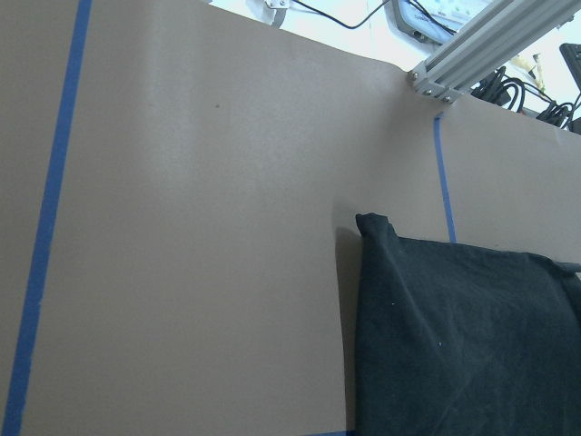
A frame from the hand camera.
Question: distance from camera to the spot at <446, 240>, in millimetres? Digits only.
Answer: 473

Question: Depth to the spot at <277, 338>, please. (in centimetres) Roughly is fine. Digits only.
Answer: 35

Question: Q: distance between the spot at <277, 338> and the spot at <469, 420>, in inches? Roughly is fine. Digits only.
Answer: 8

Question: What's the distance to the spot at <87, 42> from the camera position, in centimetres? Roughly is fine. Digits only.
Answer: 35

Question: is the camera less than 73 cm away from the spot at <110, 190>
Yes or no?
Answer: yes

